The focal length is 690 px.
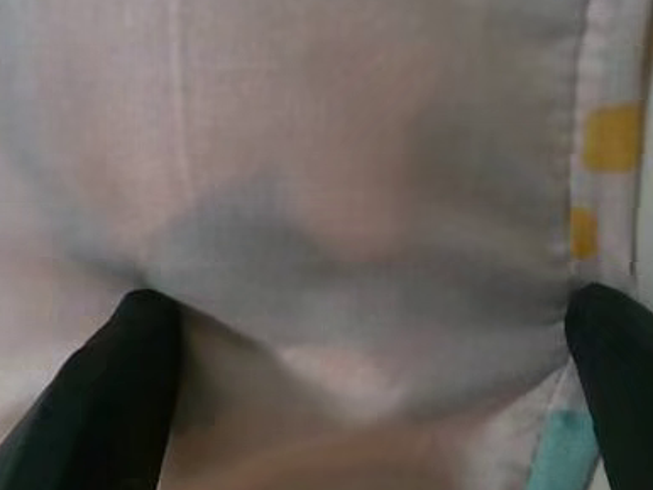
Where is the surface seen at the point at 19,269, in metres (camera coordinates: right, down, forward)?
(-0.046, 0.004, 0.102)

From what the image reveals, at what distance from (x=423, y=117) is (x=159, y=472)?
66mm

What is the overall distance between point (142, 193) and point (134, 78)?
0.015 metres

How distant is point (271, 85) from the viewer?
81mm

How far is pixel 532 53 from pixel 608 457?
2.09 inches

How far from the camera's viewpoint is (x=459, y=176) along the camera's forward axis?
8.9 centimetres

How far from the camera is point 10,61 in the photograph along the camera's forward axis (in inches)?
3.36

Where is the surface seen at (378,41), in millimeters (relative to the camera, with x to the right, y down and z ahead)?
(6, -24, 79)

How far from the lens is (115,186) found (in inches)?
3.56

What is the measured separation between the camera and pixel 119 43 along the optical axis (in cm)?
8.1

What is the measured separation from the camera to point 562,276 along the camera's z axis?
0.098 metres

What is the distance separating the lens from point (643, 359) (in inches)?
3.29

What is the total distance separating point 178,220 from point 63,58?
0.080ft

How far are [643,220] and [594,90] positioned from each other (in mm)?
19

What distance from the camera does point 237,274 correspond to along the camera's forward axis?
0.094 m

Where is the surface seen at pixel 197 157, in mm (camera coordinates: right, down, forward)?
(-16, -11, 86)

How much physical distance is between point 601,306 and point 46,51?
80 mm

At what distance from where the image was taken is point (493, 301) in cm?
9.9
